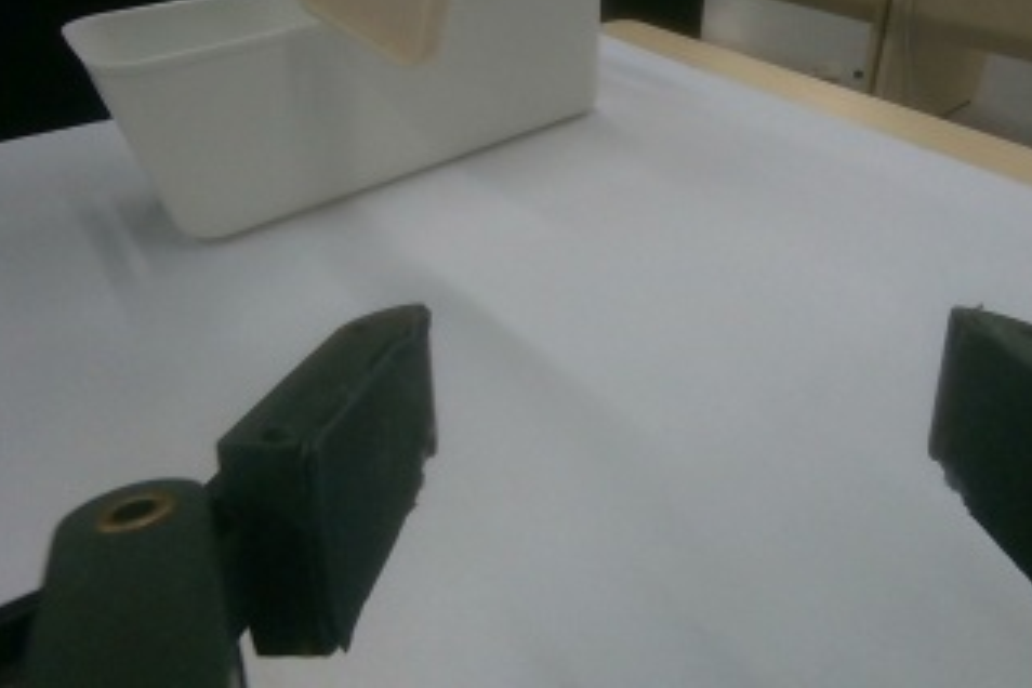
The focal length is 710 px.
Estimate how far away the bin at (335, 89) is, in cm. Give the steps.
Real size ≈ 25.6 cm
Edge pixels: (120, 132), (596, 47)
Size in pixels = √((596 − 120)² + (132 − 47)²) = 484 px
Depth = focal length × real size ÷ size in pixels = 710 × 25.6 ÷ 484 = 37.6 cm
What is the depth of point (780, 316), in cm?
29.9
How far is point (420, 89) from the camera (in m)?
0.379
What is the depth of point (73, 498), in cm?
23.1
